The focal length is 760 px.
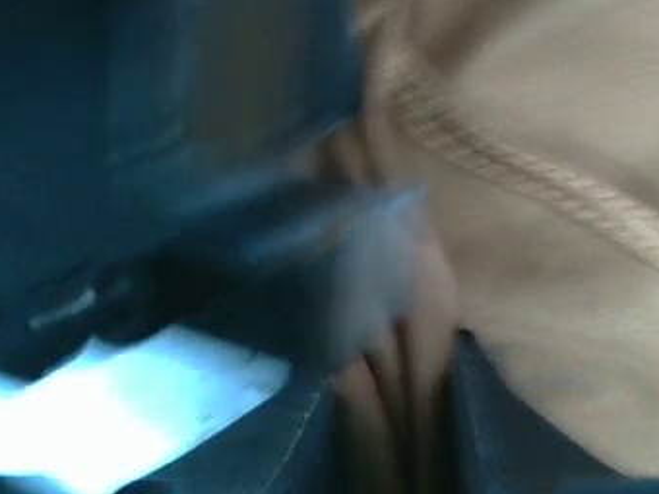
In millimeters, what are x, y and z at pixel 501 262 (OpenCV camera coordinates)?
(33, 3, 141)

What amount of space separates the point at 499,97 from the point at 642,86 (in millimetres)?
26

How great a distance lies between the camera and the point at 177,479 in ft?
0.271

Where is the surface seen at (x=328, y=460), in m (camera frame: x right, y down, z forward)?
(0.000, 0.031, 0.113)

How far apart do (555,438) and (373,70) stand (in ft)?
0.243

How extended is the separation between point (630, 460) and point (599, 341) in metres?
0.030

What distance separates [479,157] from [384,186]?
0.019 m

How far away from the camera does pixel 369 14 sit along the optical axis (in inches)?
5.21

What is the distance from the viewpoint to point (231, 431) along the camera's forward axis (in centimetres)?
9.8

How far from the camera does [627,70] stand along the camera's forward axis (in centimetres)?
13.2

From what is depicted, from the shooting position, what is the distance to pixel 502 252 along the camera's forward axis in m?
0.141

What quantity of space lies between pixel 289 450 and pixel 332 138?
65 mm

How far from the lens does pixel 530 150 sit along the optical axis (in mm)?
137

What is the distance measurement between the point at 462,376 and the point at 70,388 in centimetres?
8.7

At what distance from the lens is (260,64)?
0.322ft

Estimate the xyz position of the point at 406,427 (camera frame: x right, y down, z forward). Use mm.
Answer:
(13, 30, 127)

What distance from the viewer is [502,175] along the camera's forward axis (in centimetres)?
13.8

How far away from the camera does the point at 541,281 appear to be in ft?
0.470
